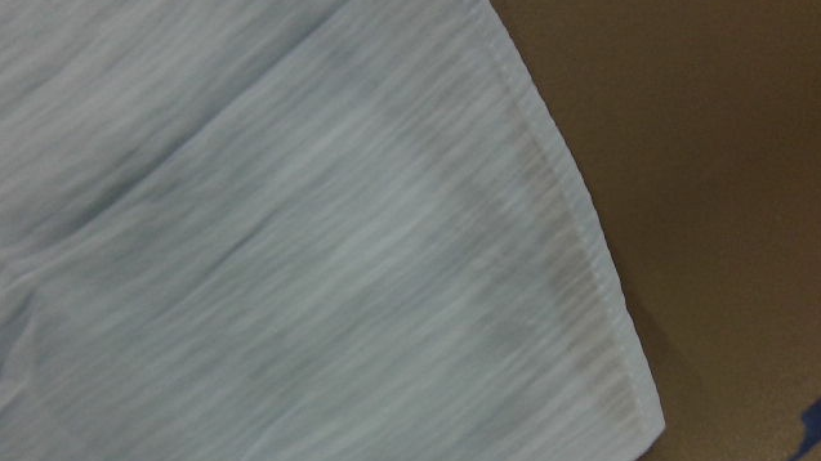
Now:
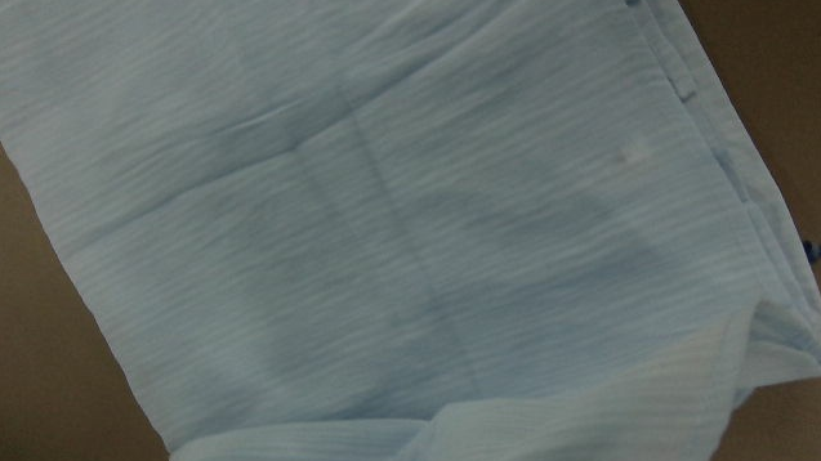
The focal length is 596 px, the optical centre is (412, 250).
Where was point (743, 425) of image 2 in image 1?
out of view
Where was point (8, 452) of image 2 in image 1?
out of view
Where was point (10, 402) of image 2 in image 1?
out of view
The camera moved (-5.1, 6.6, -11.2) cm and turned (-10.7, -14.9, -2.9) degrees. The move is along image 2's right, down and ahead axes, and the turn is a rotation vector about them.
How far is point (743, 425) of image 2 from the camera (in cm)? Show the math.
In image 1: out of view, so can't triangulate
Depth ≈ 29.8 cm
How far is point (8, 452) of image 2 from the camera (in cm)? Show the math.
In image 1: out of view, so can't triangulate
Depth ≈ 39.5 cm
